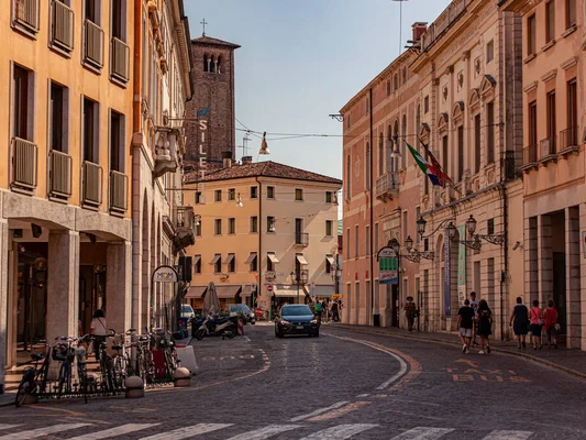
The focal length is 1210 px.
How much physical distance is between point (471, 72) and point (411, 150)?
461 cm

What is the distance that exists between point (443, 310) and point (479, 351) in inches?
728

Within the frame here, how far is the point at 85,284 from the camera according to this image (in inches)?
1503

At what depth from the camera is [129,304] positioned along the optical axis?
3025 centimetres

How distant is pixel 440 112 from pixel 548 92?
17529 mm

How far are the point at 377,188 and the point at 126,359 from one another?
47957 mm

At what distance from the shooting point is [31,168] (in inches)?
933

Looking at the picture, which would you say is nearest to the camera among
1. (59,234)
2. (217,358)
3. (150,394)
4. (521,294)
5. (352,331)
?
(150,394)

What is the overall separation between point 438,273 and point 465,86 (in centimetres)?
936

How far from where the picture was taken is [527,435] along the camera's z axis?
46.4 ft

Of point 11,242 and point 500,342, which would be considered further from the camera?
point 500,342

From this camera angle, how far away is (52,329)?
2575cm

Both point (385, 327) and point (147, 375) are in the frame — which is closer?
point (147, 375)

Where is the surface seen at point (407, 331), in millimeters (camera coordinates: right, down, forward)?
(5487, 5355, 58183)

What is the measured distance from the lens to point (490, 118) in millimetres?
48104

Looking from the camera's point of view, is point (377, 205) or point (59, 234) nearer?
point (59, 234)

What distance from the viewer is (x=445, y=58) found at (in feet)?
185

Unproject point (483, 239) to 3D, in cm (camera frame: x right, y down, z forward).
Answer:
(748, 76, 4764)

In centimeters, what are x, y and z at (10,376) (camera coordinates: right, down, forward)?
(-605, 335, 2601)

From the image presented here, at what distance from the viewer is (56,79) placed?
25.3 m

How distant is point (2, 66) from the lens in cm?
2222

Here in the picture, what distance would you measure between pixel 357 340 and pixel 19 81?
2549 cm

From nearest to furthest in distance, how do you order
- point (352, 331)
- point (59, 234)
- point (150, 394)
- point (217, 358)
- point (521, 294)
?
point (150, 394), point (59, 234), point (217, 358), point (521, 294), point (352, 331)
